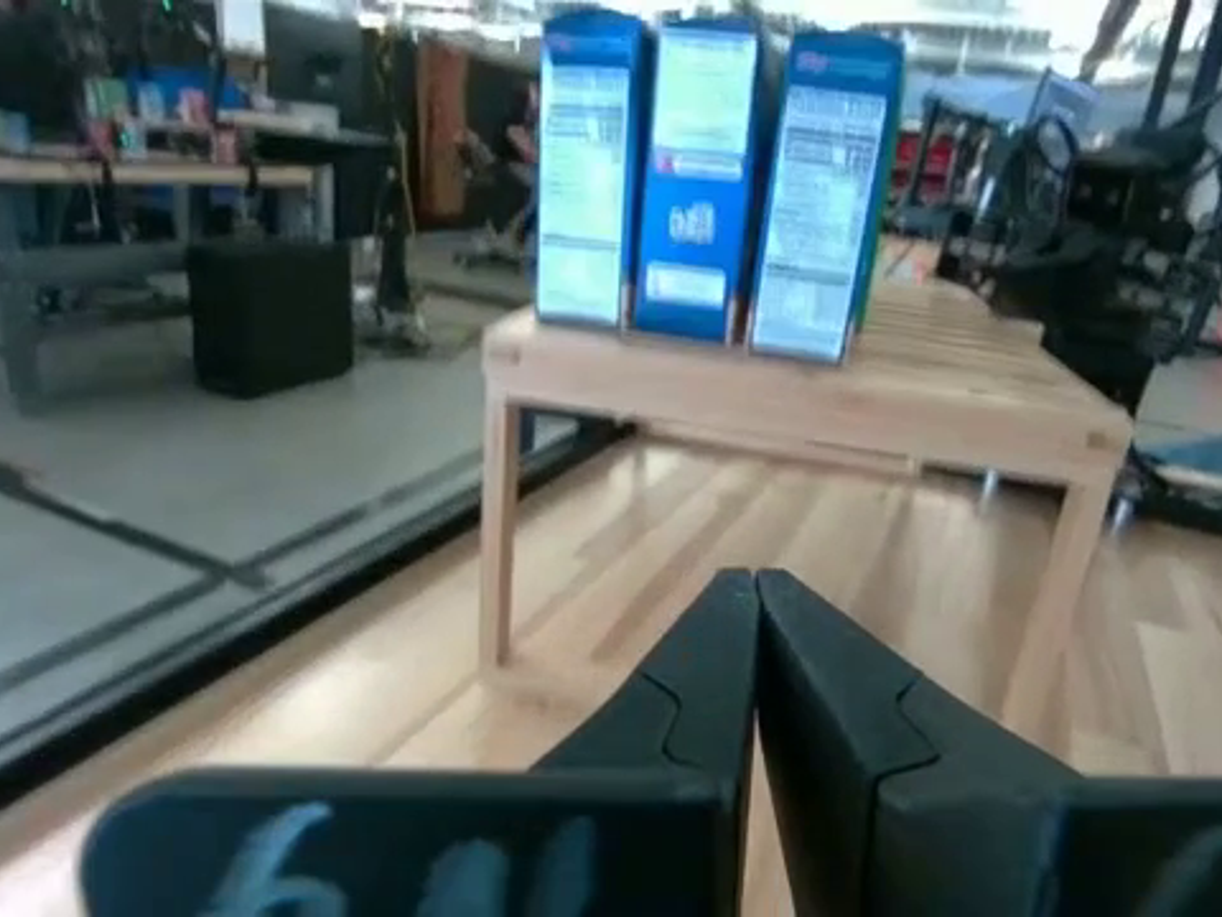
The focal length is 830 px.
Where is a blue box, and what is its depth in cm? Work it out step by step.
Location: (843, 67)
Edges: (770, 187), (879, 203)
Apparent span = √((879 − 770)² + (203 − 187)²) = 110 px
Real span ≈ 4.1 cm
Distance from the camera = focal length × real span / apparent span = 830 × 4.1 / 110 = 30.9 cm
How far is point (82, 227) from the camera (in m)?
3.163
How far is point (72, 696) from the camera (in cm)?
33.3
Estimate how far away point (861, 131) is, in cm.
30.3
